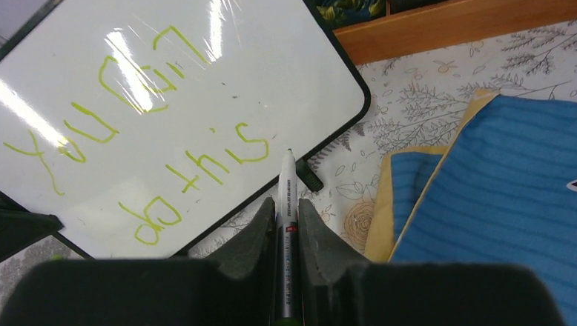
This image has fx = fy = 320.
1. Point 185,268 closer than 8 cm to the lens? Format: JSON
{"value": true}
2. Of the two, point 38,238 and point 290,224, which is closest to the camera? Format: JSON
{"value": "point 290,224"}
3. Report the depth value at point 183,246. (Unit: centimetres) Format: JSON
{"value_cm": 30.8}
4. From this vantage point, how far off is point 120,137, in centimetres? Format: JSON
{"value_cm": 26.6}
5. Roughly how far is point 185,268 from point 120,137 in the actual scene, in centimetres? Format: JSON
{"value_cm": 26.7}
